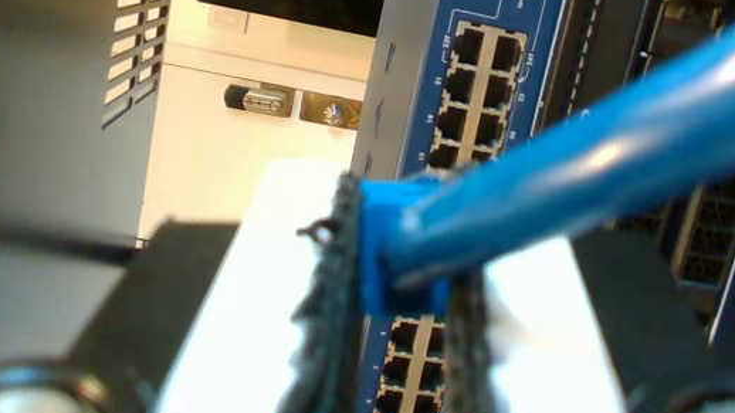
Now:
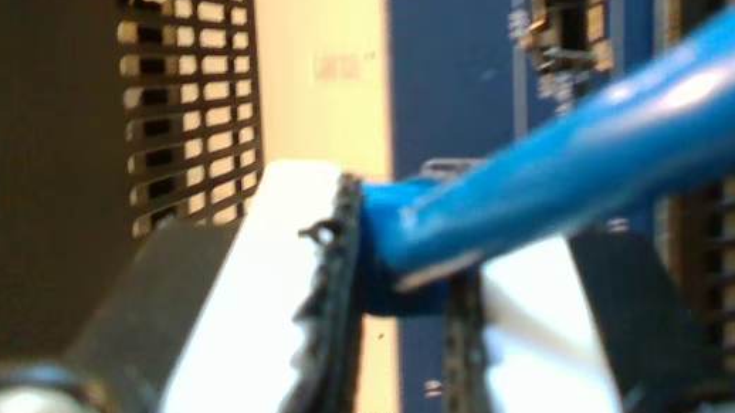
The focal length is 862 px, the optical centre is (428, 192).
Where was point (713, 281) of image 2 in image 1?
[571, 86]
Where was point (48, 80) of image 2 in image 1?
out of view
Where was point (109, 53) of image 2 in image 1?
out of view
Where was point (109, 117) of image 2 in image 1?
out of view
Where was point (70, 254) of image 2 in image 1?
[89, 31]
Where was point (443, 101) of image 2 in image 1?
out of view
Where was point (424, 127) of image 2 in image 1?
out of view
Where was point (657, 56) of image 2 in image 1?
out of view
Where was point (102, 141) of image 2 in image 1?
out of view
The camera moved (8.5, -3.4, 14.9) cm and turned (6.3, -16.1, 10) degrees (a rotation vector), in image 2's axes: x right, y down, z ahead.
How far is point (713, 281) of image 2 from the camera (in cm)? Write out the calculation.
Same point in image 1: (571, 86)
Lens distortion: small
Corrected for the turn = (571, 86) rotated by (-6.3, 16.1, -10) degrees = (821, 129)
Parallax in y = 129 − 281 = -152 px
Pixels from centre = 129 − 192 = -63 px
Depth = (focal length × move down − pixels from centre × move ahead) / parallax = (862 × (-3.4) − (-63) × 14.9) / (-152) = (-2930.8 − (-938.7)) / (-152) = -1992.1 / (-152) = 13.1 cm
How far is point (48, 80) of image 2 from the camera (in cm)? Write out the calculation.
Same point in image 1: out of view, so can't triangulate
Depth by eye ≈ 30.9 cm
